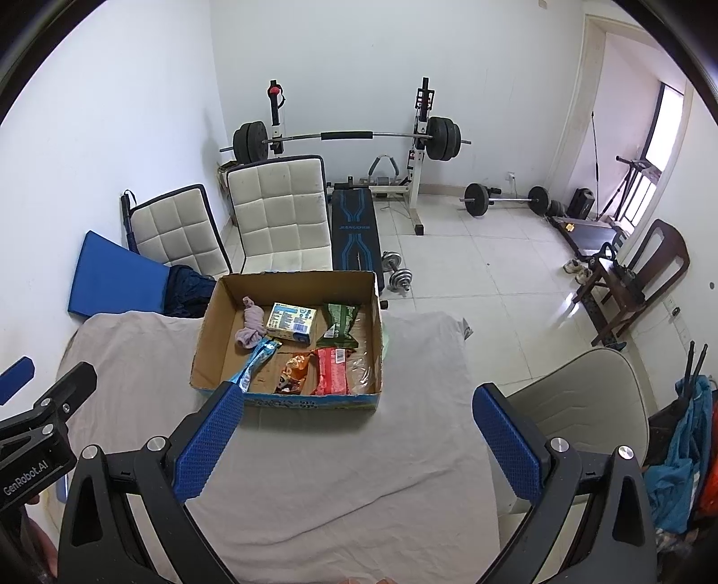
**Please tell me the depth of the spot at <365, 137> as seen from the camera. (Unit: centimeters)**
153.1 cm

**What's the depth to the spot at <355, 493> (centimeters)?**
39.1 cm

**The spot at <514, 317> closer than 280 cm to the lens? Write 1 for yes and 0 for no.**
1

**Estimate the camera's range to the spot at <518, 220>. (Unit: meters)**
2.129 m

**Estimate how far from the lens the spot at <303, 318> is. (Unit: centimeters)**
54.7 cm

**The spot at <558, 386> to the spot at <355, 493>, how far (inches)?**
22.8 in

